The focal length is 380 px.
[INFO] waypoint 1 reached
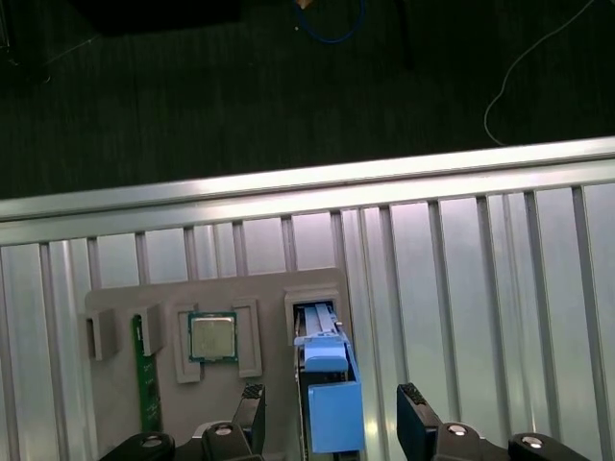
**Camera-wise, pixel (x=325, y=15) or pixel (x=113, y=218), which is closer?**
That would be pixel (x=113, y=218).

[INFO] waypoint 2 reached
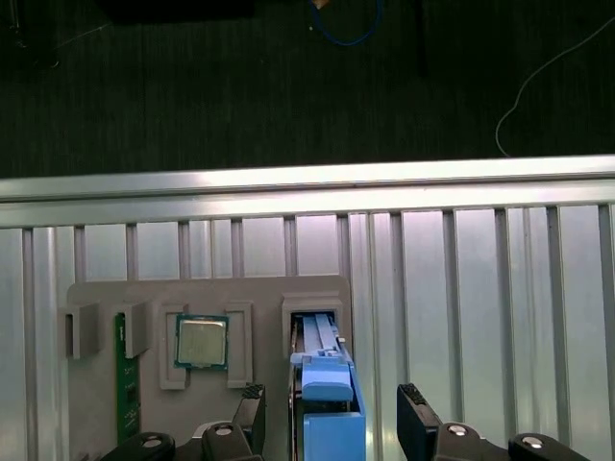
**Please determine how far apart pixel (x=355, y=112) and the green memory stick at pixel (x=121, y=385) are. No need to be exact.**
Somewhere around 1018 millimetres.

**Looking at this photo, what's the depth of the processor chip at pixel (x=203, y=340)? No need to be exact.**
It's roughly 259 millimetres from the lens.

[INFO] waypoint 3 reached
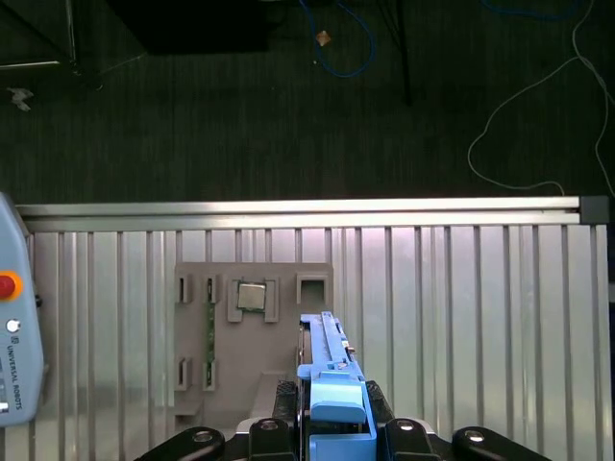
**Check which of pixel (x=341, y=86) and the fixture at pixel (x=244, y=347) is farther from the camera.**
It would be pixel (x=341, y=86).

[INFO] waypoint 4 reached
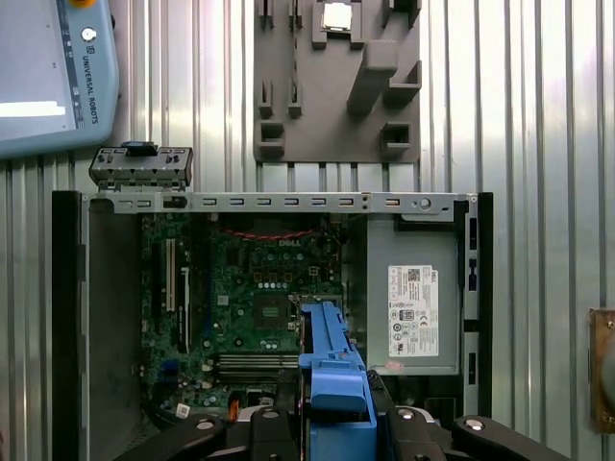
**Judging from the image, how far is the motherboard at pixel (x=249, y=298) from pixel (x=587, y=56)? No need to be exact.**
About 526 millimetres apart.

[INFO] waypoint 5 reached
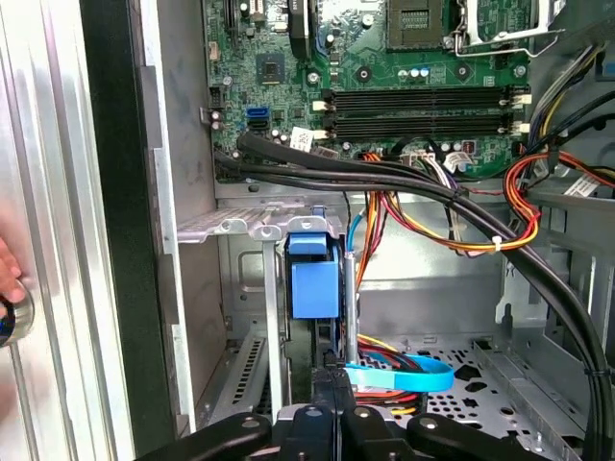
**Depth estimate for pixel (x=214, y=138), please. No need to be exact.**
Depth: 302 millimetres.

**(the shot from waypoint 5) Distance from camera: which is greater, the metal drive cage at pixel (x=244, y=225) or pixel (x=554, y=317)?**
Pixel (x=554, y=317) is the more distant one.

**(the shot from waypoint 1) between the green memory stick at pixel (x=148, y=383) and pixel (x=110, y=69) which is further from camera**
Pixel (x=110, y=69) is deeper.

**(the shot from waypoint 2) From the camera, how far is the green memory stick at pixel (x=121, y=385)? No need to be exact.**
Somewhere near 249 millimetres.

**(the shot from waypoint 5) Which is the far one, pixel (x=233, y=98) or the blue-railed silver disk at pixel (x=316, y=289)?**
Pixel (x=233, y=98) is the more distant one.

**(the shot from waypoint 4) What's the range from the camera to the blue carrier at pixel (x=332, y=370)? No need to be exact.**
Maybe 128 millimetres.

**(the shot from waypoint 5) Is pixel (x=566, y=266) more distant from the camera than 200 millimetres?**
yes

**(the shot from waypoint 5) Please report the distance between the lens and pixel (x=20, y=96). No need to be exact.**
The depth is 318 millimetres.

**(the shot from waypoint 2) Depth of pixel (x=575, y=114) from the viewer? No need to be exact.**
That's 1117 millimetres.

